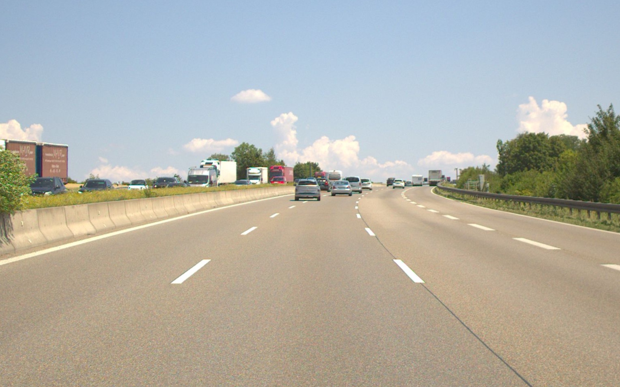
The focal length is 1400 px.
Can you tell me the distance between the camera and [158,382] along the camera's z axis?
34.6 ft

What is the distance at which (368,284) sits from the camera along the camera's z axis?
2007 cm

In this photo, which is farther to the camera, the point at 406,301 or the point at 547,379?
the point at 406,301

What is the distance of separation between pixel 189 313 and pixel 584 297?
5542mm

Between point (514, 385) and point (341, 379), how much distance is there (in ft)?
4.29

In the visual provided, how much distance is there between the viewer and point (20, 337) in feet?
43.9

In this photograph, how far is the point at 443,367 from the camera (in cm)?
1138

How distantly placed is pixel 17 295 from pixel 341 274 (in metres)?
6.00

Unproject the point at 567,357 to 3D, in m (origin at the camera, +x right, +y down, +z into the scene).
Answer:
(2.24, 1.41, 12.15)

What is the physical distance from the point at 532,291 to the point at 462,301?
202cm

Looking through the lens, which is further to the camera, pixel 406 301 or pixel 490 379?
pixel 406 301

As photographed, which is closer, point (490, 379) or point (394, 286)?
point (490, 379)

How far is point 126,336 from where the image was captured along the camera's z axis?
13498mm

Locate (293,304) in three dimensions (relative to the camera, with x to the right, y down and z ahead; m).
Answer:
(-0.20, 1.34, 16.99)

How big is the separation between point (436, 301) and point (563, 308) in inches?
61.8

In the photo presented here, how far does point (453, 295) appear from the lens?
60.6 ft

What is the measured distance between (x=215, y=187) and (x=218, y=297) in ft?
185

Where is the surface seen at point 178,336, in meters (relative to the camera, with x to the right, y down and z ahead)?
(-1.28, 1.38, 13.58)

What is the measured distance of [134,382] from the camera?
10.4 meters

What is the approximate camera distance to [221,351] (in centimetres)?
1236

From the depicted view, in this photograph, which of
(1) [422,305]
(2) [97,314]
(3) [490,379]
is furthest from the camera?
(1) [422,305]

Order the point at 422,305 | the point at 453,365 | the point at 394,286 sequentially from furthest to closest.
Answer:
1. the point at 394,286
2. the point at 422,305
3. the point at 453,365

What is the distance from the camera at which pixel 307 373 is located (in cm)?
1099
